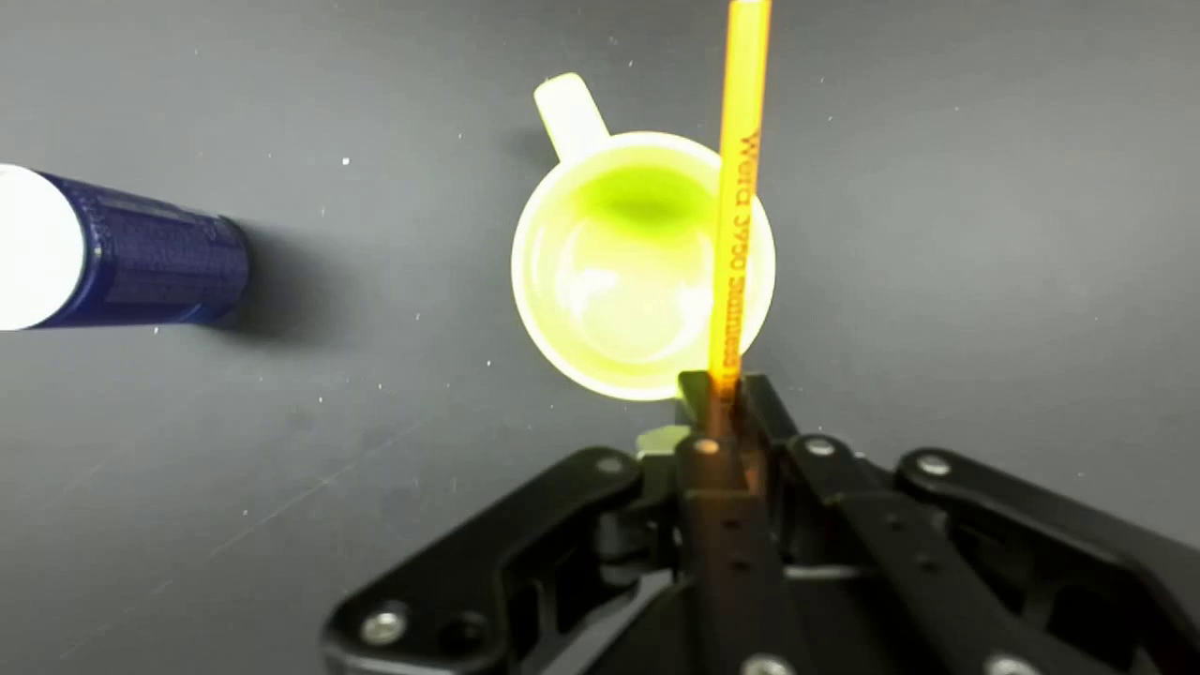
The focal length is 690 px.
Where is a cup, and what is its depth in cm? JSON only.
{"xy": [614, 237], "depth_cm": 30.8}
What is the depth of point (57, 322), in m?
0.228
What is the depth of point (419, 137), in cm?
32.0
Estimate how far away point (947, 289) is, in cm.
31.8
